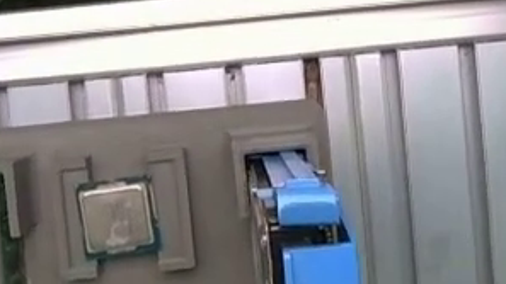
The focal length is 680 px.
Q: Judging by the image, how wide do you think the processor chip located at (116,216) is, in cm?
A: Just about 3.6 cm.
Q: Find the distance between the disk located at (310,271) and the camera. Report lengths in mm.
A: Around 184 mm.
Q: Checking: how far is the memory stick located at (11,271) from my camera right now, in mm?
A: The memory stick located at (11,271) sits about 316 mm away.
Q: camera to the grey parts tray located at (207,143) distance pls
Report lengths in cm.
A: 33.3 cm or so.
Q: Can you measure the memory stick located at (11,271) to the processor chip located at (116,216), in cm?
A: I get 5.5 cm.
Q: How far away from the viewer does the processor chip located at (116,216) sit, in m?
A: Looks like 0.321 m.
